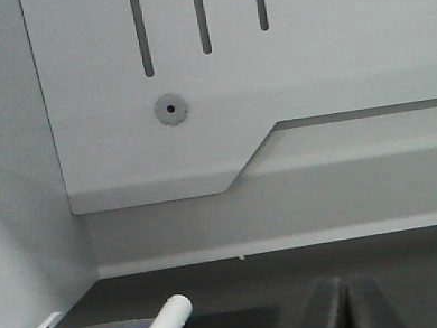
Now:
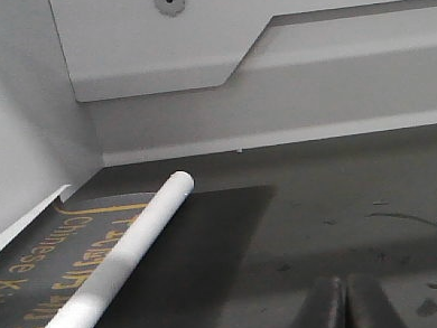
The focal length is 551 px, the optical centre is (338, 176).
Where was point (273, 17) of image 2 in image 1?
[277, 123]
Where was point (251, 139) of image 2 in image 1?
[254, 245]
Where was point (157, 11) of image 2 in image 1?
[158, 121]
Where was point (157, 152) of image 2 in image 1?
[155, 263]
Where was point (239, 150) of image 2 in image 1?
[241, 257]
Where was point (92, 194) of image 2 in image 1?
[83, 318]
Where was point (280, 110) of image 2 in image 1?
[285, 215]
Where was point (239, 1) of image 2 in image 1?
[241, 109]
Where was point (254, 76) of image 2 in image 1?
[258, 181]
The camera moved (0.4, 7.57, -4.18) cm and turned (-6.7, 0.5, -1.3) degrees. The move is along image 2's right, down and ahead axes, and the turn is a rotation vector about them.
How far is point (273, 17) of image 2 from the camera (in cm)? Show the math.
Match in image 1: (277, 123)
Lens distortion: small
With the camera's turn undone = (277, 123) rotated by (6.7, -0.5, 1.3) degrees = (273, 55)
Shift in y = 55 - 17 = 38 px
Pixels from centre = 55 - 176 = -121 px
Depth = (focal length · move down - pixels from centre · move ahead) / shift = (551 · 7.57 - (-121) · (-4.18)) / 38 = (4171.07 - 505.78) / 38 = 3665.29 / 38 = 96.5 cm
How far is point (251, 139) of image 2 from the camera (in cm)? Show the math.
Match in image 1: (254, 245)
Lens distortion: small
With the camera's turn undone = (254, 245) rotated by (6.7, -0.5, 1.3) degrees = (249, 178)
Shift in y = 178 - 139 = 39 px
Pixels from centre = 178 - 176 = 2 px
Depth = (focal length · move down - pixels from centre · move ahead) / shift = (551 · 7.57 - 2 · (-4.18)) / 39 = (4171.07 - (-8.36)) / 39 = 4179.43 / 39 = 107.2 cm
